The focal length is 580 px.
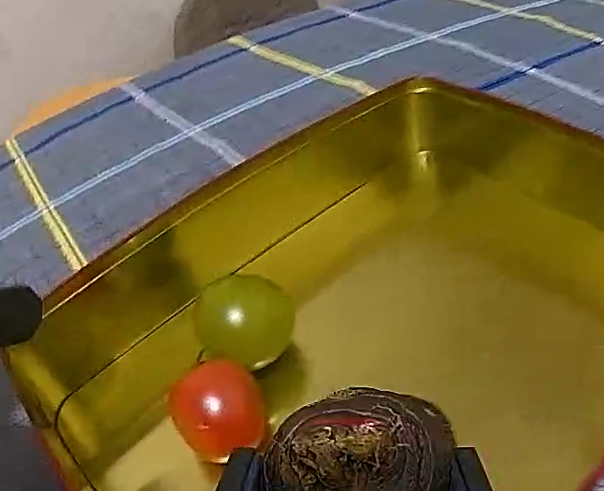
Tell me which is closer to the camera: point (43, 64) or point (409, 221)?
point (409, 221)

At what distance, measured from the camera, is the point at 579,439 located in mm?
171

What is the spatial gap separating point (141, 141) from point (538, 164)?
10.21 inches

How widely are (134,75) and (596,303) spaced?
158.8cm

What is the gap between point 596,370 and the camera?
0.624 feet

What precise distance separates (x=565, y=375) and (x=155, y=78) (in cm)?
40.9

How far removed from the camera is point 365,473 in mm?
96

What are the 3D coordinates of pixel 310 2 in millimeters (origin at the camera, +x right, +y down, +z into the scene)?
(16, -742, 1642)

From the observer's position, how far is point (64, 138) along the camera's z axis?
418 mm

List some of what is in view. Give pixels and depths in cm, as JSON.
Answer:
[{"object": "gold tin tray", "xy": [543, 281], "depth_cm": 22.8}, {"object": "green tomato", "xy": [244, 321], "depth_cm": 19.8}, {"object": "red tomato", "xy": [218, 407], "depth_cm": 17.6}]

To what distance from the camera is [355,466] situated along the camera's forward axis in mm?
97

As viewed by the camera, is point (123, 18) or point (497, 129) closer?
point (497, 129)

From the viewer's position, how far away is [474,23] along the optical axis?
1.552 ft

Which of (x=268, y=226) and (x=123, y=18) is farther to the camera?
(x=123, y=18)

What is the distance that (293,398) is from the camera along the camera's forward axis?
205 millimetres

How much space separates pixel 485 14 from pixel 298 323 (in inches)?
15.57

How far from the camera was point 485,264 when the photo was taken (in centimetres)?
24.0

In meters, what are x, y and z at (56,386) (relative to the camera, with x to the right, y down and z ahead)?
(-0.099, 0.054, 0.211)
